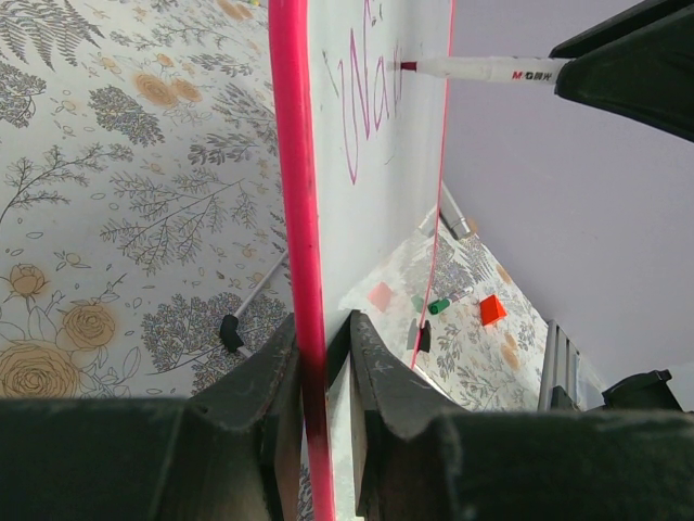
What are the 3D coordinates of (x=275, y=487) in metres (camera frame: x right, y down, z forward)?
(-0.011, 0.034, 0.070)

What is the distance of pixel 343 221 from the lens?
119mm

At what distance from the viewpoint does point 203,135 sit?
1.400 ft

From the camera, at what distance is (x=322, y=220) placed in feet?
0.330

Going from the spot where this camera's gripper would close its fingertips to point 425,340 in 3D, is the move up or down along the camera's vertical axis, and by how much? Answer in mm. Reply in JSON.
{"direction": "down", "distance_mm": 57}

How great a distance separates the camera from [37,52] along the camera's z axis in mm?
338

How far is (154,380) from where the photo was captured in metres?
0.260

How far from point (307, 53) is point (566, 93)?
142 mm

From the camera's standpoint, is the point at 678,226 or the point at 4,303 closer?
the point at 4,303

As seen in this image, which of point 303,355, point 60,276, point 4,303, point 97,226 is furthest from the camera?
point 97,226

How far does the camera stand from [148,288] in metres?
0.292

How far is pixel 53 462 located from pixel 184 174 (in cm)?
37.4

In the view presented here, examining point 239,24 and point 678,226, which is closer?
point 239,24

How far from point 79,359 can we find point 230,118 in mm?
310

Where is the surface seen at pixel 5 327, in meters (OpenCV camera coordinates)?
(-0.167, 0.033, 0.221)

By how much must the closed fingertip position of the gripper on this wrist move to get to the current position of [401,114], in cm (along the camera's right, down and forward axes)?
(2.9, -7.9, 4.0)

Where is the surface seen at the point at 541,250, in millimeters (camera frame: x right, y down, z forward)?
(346, -18, 840)

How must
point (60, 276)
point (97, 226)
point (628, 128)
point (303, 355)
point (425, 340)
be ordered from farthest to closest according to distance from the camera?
point (628, 128) → point (425, 340) → point (97, 226) → point (60, 276) → point (303, 355)

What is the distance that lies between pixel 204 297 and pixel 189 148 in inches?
6.03

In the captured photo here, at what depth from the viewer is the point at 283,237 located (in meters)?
0.425

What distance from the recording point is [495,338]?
25.05 inches

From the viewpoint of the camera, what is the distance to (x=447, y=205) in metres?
0.749

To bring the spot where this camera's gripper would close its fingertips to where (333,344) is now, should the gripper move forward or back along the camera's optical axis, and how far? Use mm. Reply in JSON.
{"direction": "back", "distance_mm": 31}

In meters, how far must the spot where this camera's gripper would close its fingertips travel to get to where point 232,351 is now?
0.178

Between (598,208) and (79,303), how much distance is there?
0.786 metres

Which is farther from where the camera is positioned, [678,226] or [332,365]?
[678,226]

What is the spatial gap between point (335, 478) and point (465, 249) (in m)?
0.650
